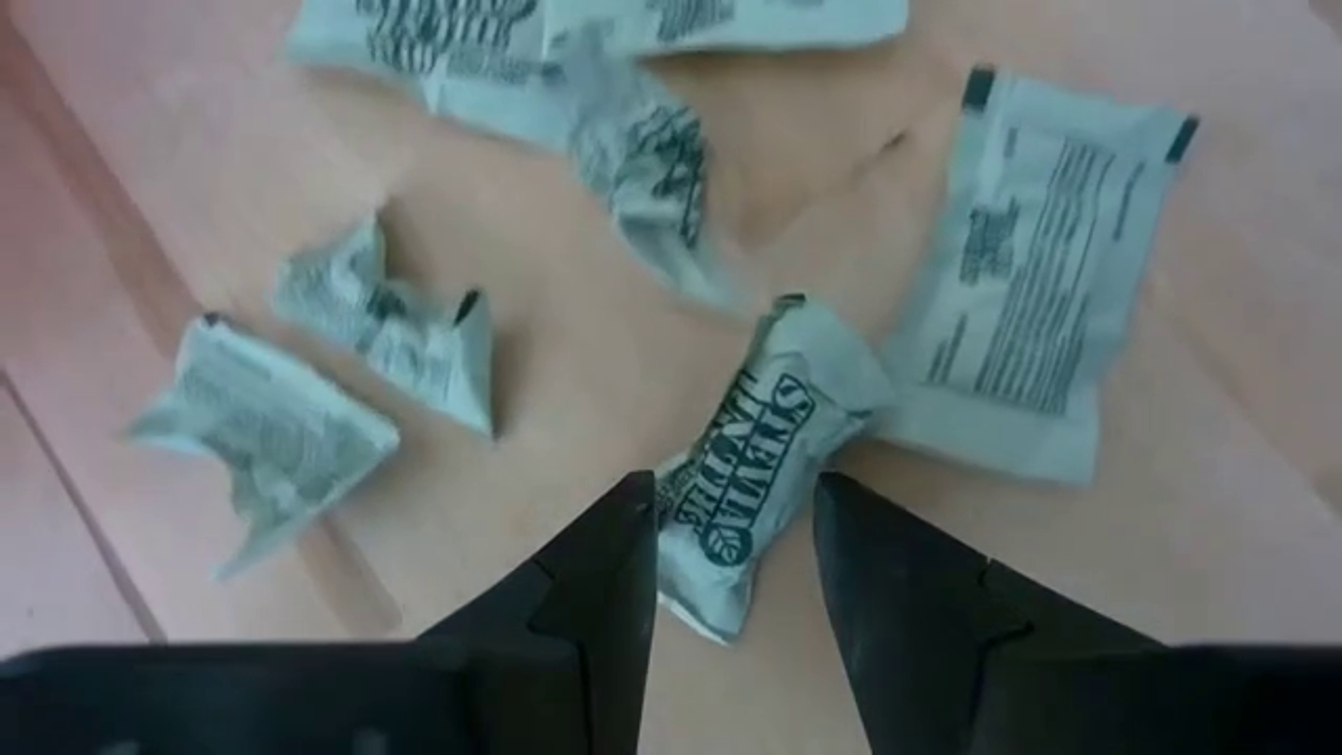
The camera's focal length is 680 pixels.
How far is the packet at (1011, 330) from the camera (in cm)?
10.4
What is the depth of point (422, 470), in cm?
11.9
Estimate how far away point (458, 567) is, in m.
0.12
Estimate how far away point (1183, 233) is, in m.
0.10
